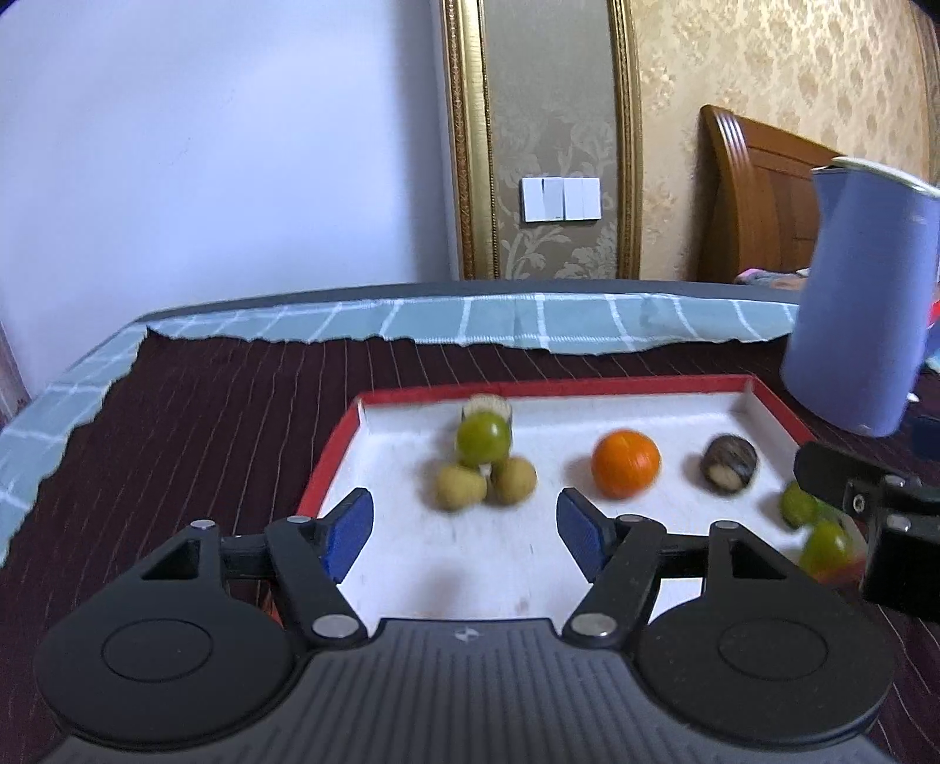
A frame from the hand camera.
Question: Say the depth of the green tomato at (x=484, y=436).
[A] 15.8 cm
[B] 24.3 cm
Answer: [B]

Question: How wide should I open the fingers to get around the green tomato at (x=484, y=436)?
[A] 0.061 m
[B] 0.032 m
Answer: [B]

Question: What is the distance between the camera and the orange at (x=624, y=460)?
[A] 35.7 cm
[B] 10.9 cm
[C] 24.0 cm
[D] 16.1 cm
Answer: [C]

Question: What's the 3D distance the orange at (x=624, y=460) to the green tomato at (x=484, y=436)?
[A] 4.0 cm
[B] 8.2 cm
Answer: [B]

